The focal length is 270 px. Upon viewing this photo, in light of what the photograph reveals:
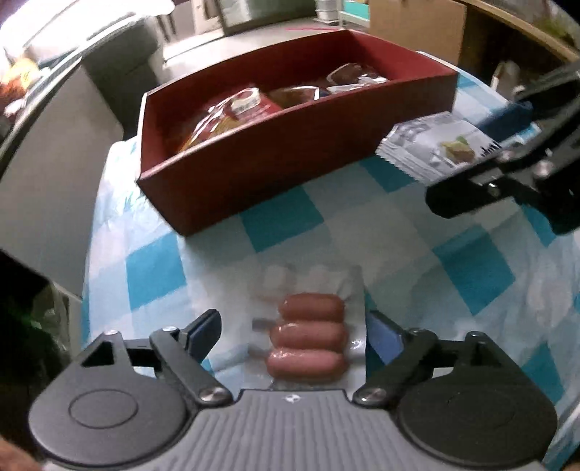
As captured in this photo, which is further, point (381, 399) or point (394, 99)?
point (394, 99)

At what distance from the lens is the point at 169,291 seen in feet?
0.62

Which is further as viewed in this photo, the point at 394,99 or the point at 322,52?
the point at 322,52

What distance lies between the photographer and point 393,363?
74 millimetres

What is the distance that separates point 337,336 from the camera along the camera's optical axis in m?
0.14

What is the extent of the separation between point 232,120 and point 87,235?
0.36 metres

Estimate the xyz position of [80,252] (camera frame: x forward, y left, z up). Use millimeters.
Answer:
(344, 346, -2)

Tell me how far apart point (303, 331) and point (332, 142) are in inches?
5.34

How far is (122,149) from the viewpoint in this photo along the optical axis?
32.2 centimetres

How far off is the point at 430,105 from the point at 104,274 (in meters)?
0.34

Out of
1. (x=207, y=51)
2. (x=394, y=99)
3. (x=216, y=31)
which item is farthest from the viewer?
(x=216, y=31)

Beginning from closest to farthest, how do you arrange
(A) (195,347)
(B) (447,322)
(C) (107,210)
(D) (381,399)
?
1. (D) (381,399)
2. (A) (195,347)
3. (B) (447,322)
4. (C) (107,210)

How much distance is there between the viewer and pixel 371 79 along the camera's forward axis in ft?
0.80

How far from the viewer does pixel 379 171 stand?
0.702 ft

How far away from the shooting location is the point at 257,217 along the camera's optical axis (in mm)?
207

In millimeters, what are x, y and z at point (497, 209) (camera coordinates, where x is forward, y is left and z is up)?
(182, -178, 36)

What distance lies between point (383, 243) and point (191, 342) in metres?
0.14

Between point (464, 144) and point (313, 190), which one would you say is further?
point (313, 190)

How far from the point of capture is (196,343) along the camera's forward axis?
10.6cm

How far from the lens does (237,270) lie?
18.8 cm

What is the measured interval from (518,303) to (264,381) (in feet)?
0.61

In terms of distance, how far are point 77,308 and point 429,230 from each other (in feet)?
1.38

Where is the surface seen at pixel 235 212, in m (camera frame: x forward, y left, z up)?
(0.210, 0.044, 0.030)
